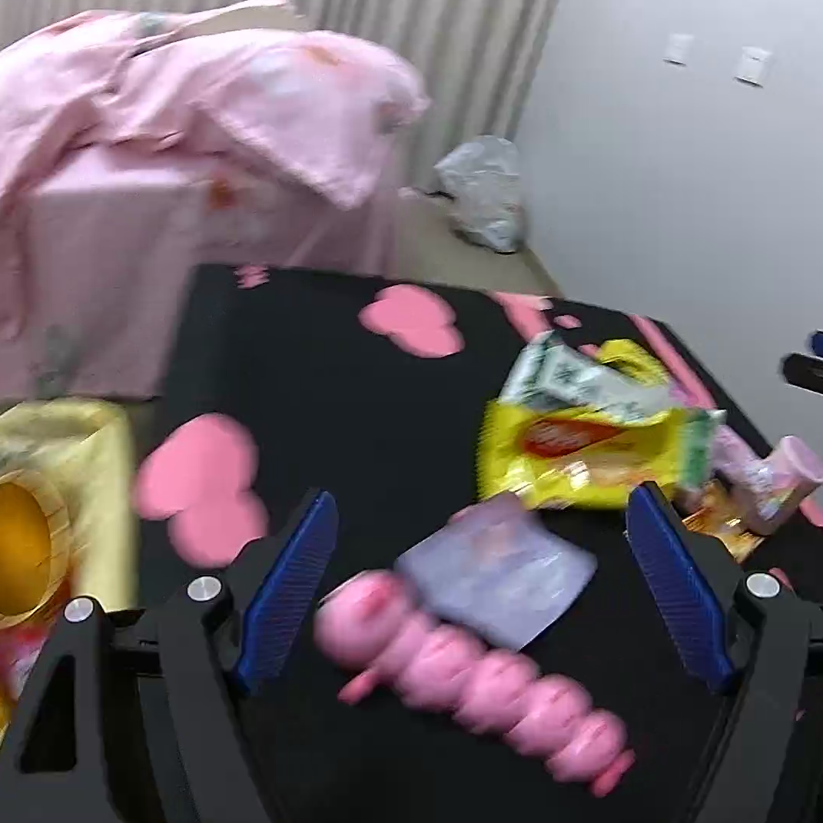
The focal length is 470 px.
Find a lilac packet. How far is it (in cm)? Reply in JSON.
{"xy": [500, 569], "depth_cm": 22.2}
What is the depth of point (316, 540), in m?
0.098
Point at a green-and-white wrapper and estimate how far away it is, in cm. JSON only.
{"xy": [577, 377], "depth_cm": 30.2}
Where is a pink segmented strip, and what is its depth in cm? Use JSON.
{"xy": [477, 677], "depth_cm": 15.3}
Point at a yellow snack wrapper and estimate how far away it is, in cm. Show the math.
Position in the image: (577, 454)
Endpoints: (581, 506), (583, 409)
Apparent size = sqrt((583 - 581)**2 + (506 - 409)**2) = 97 px
True size ~ 5.7 cm
Distance = focal length * true size / apparent size = 470 * 5.7 / 97 = 27.6 cm
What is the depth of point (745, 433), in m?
0.427
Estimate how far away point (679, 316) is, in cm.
105.2
